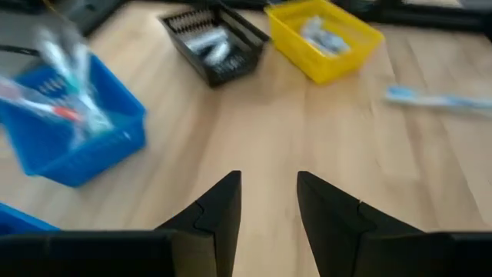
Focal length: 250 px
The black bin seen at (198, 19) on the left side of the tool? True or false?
true
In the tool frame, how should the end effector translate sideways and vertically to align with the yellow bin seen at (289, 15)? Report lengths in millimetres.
To center the yellow bin seen at (289, 15) on the tool axis, the gripper moves 58 millimetres right and 112 millimetres up.
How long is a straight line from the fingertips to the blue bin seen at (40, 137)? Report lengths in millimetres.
Estimated at 293 millimetres.
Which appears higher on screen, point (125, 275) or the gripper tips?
In the shot, the gripper tips appear higher than point (125, 275).
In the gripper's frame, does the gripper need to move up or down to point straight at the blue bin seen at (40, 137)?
In the gripper frame, the vertical direction toward the blue bin seen at (40, 137) is down.
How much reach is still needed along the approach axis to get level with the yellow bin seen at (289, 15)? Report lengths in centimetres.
Close to 37 centimetres.
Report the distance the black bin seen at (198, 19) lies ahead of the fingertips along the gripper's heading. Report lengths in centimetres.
The black bin seen at (198, 19) is 37 centimetres ahead.
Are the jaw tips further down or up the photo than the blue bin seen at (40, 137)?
In the photo, the jaw tips appear further down.
